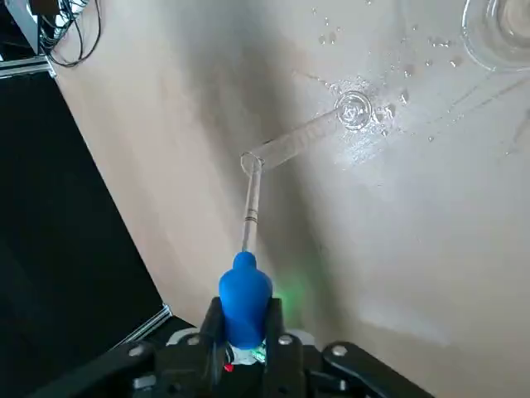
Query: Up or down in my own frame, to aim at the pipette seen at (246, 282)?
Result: Up.
